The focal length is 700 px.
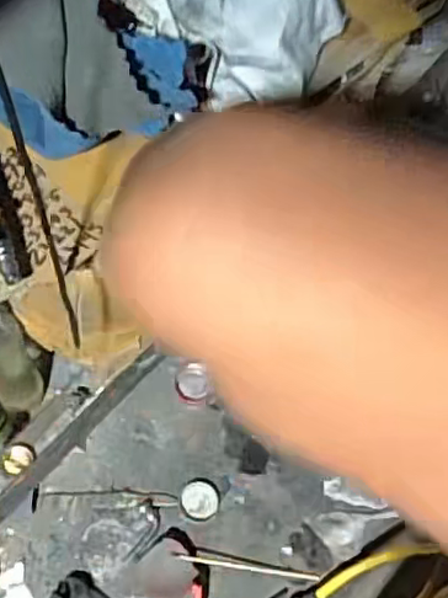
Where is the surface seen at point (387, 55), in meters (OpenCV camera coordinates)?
(0.137, -0.207, 0.607)

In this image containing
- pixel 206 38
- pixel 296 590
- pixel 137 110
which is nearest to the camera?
pixel 137 110

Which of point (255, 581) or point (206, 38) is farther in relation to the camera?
point (255, 581)

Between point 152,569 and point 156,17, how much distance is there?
49.3cm

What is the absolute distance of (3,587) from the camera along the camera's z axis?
65.9 centimetres

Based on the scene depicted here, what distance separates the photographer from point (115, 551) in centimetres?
68.7

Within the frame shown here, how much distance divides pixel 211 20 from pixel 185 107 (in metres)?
0.085

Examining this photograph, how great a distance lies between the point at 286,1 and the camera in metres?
0.478

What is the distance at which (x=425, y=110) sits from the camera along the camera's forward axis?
3.131ft

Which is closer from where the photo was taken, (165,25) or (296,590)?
(165,25)

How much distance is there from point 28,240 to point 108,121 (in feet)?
0.313

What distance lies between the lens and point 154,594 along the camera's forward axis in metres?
0.661

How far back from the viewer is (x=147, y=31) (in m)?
0.493

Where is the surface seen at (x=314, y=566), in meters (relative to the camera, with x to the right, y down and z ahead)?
(0.083, 0.253, 0.685)

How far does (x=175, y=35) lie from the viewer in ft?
1.625

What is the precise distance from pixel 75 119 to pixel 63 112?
1.0 centimetres

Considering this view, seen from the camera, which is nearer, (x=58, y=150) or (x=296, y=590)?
(x=58, y=150)

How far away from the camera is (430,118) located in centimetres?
96.7

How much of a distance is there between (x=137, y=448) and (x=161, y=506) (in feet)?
0.213

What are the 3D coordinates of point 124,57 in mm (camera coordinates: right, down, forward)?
(-61, -149, 419)

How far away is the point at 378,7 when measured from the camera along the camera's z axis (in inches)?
22.85

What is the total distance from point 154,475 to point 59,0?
1.531 feet

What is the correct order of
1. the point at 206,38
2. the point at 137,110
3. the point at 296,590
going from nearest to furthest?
1. the point at 137,110
2. the point at 206,38
3. the point at 296,590
